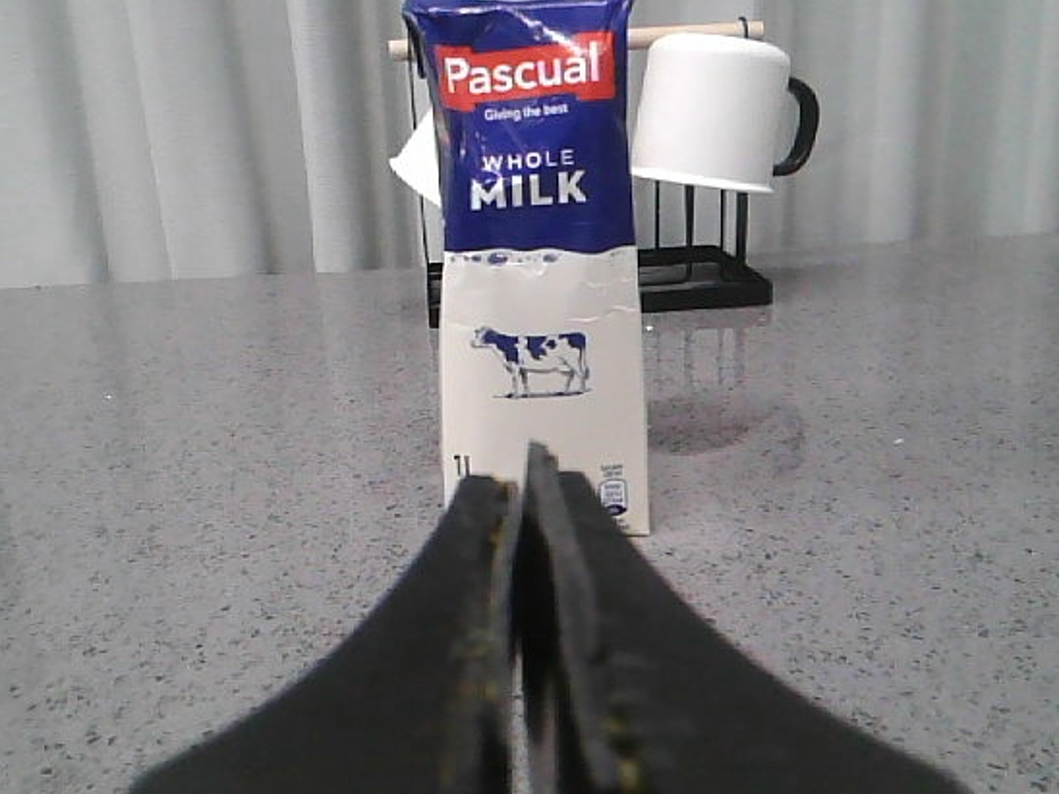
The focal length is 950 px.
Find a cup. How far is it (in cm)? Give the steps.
Location: (714, 89)
Opposite edges: (716, 186), (740, 39)
Size in pixels = sqrt((740 - 716)**2 + (186 - 39)**2) = 149 px
True size ~ 8.6 cm
Depth = focal length * true size / size in pixels = 950 * 8.6 / 149 = 54.8 cm
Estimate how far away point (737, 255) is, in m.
0.699
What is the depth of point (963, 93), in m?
0.780
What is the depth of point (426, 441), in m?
0.441
